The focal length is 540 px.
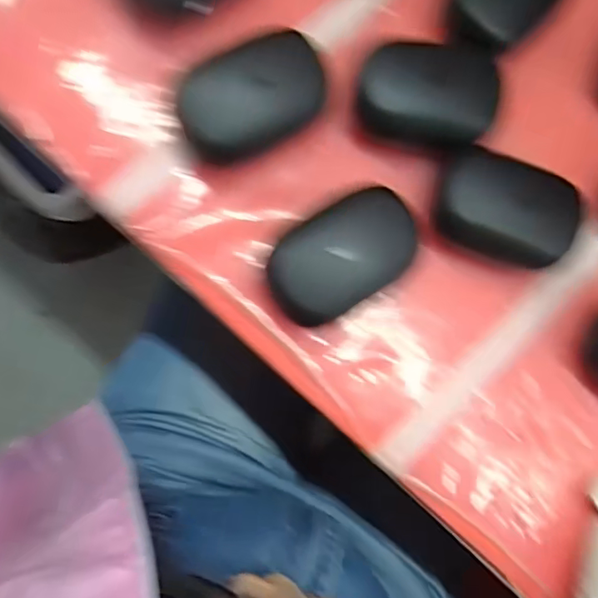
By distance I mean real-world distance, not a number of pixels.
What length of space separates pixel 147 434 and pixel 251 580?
0.563 feet

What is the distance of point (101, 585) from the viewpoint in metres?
0.21

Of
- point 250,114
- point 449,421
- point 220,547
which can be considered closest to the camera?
point 250,114

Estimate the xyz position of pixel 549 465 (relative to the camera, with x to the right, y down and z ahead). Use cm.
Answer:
(14.5, 9.6, 31.2)

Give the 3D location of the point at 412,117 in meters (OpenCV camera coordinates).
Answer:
(0.063, -0.100, 0.297)

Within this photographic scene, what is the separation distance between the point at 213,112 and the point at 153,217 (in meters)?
0.07

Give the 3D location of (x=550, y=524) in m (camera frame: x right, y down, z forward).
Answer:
(0.142, 0.128, 0.304)

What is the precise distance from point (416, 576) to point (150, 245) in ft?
1.06

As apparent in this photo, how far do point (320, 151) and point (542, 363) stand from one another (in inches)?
6.99

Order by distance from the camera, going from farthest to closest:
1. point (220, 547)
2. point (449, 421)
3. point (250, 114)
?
point (220, 547) → point (449, 421) → point (250, 114)

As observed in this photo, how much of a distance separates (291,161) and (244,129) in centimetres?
3.5

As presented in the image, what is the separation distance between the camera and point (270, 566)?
1.094ft

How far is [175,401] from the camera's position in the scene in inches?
17.11

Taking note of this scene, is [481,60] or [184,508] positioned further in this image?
[184,508]

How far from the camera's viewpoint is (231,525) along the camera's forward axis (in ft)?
1.17

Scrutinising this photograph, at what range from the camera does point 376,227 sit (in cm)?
28.0

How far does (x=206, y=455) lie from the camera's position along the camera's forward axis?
42.3cm

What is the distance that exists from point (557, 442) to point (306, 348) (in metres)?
0.16

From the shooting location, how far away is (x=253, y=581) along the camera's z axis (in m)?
0.28

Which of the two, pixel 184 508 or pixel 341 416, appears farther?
pixel 184 508

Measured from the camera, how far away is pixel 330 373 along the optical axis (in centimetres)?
29.8

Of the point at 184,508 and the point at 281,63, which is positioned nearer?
the point at 281,63

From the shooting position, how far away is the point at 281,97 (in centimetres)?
28.0
